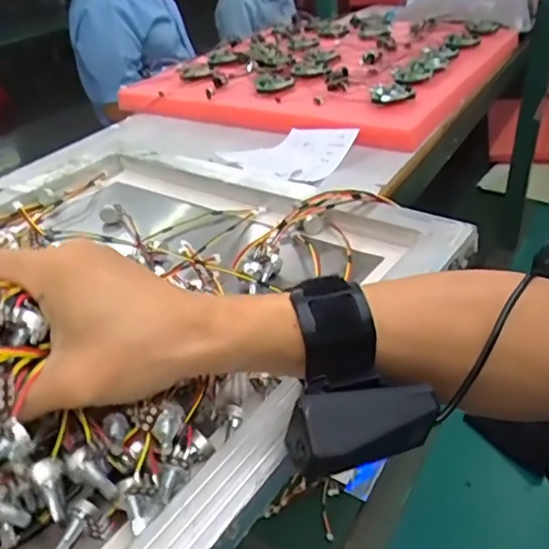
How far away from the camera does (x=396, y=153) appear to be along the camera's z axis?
0.635m

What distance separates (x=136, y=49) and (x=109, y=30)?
7.9 centimetres

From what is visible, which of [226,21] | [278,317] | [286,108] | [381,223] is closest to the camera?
[278,317]

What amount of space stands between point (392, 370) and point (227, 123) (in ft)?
1.745

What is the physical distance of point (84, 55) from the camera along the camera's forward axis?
1.427m

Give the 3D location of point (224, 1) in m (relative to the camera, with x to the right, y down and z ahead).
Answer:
(-0.179, -0.983, 2.058)

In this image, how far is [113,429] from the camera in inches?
10.93

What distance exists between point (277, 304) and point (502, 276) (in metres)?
0.126

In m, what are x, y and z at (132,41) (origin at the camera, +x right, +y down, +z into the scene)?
(-0.365, -0.598, 1.463)

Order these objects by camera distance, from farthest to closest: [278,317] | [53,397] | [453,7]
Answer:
[453,7], [278,317], [53,397]

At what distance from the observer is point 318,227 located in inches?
19.58

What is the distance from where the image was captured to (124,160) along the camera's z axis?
2.084 feet

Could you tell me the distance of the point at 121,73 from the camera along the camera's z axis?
1.455 metres

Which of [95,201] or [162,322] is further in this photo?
[95,201]

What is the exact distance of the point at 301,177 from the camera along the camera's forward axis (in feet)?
1.887

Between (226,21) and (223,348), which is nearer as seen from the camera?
(223,348)

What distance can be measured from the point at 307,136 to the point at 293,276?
0.848 ft

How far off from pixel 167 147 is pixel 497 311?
53.9 cm

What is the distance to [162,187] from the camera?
59.9cm

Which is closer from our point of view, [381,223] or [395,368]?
[395,368]

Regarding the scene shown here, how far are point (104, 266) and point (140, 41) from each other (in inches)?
54.77

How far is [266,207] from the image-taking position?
53.8cm

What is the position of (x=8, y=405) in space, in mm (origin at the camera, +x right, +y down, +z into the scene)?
(-107, 53, 230)
